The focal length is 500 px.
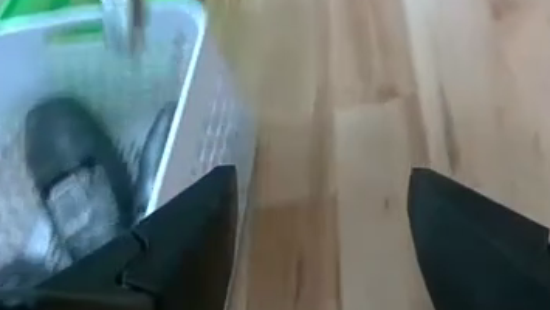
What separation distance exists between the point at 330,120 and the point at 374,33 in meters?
0.060

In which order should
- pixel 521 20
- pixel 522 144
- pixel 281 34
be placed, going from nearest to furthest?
pixel 522 144, pixel 521 20, pixel 281 34

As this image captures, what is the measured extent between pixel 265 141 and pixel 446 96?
9.6 centimetres

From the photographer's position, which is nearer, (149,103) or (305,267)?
(305,267)

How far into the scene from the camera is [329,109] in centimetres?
26.6

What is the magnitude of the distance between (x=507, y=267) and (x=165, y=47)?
0.198 m

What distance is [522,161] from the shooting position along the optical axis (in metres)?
0.217

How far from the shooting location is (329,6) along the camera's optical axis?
0.994ft

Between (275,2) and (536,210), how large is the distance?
200 millimetres

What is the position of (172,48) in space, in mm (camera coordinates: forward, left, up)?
(236, 49, 51)

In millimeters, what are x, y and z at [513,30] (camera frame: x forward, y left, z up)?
(250, -122, 64)

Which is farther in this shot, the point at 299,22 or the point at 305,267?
the point at 299,22

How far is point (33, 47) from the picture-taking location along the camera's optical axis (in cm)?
25.6

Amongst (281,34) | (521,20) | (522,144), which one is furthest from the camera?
(281,34)

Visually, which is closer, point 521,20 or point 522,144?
point 522,144

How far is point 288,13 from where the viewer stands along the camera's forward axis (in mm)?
312

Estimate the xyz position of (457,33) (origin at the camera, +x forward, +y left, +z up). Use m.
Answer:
(0.261, -0.097, 0.065)

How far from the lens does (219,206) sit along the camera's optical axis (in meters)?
0.087

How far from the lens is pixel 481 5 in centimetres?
26.4

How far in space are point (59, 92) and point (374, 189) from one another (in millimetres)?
178

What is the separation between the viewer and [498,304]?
0.241 feet

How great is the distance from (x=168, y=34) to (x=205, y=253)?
0.557 feet

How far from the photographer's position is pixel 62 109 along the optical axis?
0.889ft
